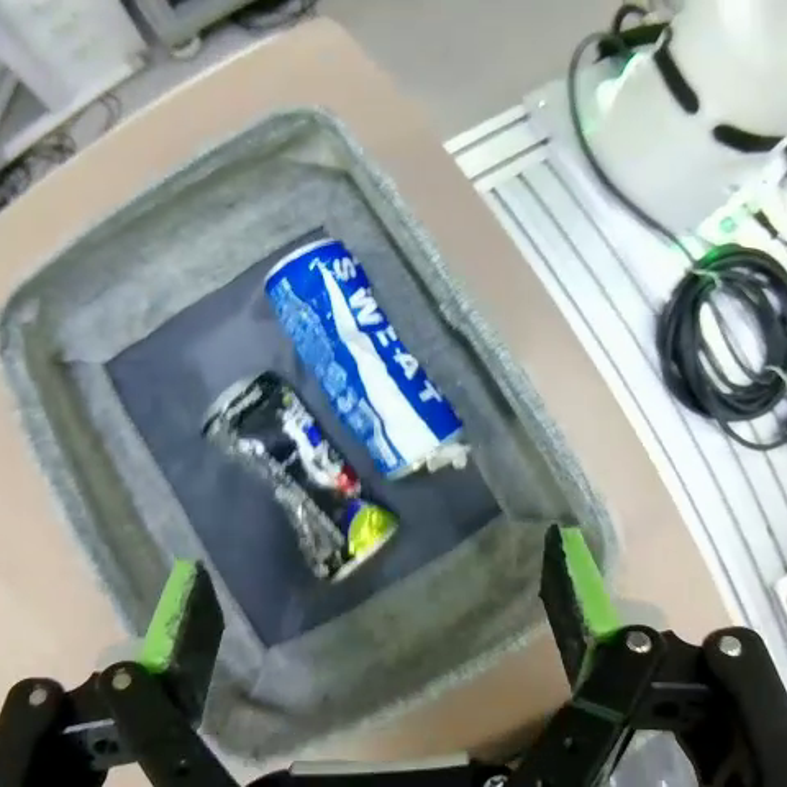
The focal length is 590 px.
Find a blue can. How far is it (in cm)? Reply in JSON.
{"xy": [386, 400], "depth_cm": 28.6}
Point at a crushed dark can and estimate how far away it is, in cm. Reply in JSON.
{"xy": [261, 425], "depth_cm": 29.8}
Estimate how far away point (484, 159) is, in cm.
48.9
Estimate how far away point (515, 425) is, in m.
0.314
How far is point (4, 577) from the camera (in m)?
0.349
